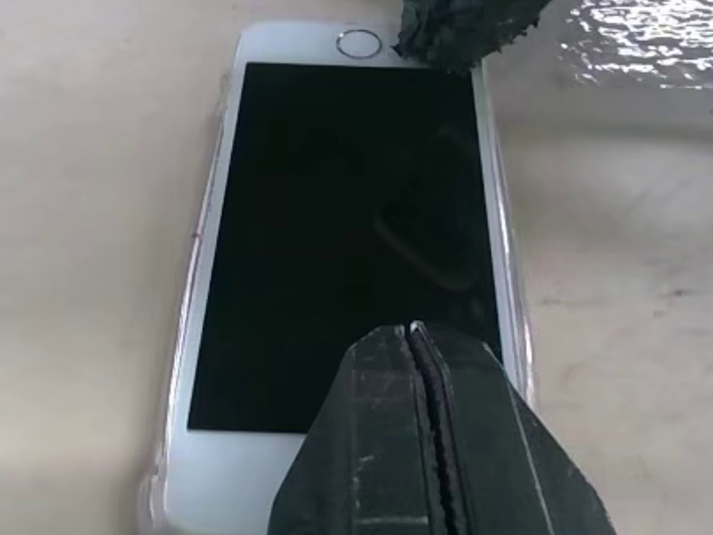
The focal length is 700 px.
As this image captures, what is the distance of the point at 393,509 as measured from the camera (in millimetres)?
59

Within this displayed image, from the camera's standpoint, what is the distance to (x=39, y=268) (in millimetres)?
138

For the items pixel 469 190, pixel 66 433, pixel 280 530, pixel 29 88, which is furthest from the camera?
pixel 29 88

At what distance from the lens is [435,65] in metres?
0.162

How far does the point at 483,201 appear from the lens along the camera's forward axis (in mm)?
139

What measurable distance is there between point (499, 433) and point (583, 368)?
60mm

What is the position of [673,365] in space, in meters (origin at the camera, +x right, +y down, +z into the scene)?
(0.056, 0.017, 0.122)

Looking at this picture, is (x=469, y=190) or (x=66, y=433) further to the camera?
(x=469, y=190)

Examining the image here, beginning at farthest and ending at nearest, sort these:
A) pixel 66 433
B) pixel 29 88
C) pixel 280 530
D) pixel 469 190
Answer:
pixel 29 88, pixel 469 190, pixel 66 433, pixel 280 530

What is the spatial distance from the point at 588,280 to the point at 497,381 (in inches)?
2.62

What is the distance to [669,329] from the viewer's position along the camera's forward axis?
0.127 meters

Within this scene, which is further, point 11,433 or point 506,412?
point 11,433

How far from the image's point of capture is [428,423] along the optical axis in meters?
0.068

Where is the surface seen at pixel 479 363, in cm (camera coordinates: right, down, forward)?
(1.4, 1.1, 7.9)

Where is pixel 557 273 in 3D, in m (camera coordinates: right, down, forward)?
(0.039, 0.001, 0.135)

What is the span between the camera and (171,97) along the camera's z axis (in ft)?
0.566

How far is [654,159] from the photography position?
15.7 cm

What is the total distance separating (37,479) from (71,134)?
0.087 meters

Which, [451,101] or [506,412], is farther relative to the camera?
[451,101]

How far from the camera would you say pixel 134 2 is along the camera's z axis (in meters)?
0.199

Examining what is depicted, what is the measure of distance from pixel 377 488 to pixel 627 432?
0.068 meters

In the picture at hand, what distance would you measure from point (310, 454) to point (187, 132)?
11.3 cm

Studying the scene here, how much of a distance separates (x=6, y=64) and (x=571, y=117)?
14.2 centimetres
